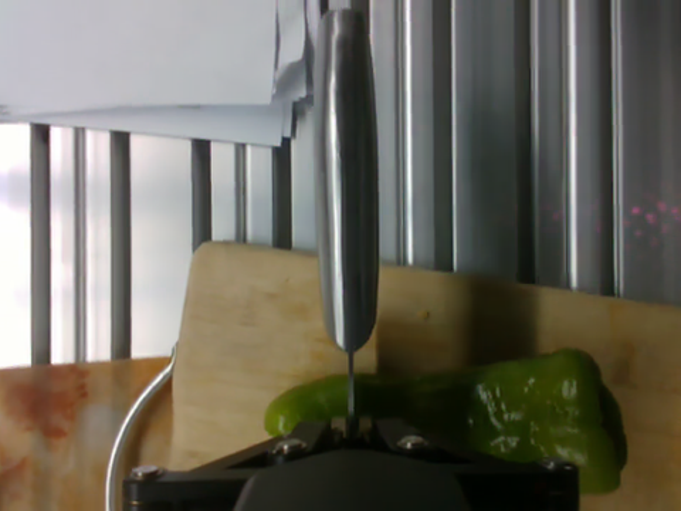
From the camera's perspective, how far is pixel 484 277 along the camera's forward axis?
31.1cm

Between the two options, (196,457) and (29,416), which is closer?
(196,457)

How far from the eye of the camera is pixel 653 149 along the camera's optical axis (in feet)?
1.007

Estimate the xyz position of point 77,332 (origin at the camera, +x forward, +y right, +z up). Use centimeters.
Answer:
(32.3, -13.0, -3.8)

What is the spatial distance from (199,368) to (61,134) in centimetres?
13.6

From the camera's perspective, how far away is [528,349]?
293mm

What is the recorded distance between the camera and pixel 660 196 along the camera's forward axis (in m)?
0.307

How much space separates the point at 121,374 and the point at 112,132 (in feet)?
0.390

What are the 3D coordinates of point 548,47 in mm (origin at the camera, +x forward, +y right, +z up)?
(310, 102, 102)

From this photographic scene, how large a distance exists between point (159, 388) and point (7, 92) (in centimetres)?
16.0

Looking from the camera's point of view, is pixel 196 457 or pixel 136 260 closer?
pixel 196 457

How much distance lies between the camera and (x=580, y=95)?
0.309 metres

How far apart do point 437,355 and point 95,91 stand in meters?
0.206

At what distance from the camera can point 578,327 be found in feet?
0.957

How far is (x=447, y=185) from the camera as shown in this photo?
0.313m

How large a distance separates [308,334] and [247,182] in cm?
8.2

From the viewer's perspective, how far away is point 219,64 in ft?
1.009

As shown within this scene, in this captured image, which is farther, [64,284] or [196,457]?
[64,284]

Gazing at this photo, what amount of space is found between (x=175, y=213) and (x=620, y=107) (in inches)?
8.83

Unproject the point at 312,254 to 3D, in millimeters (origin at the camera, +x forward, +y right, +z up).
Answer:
(300, -13, 0)

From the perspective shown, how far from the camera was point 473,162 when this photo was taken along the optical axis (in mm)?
312
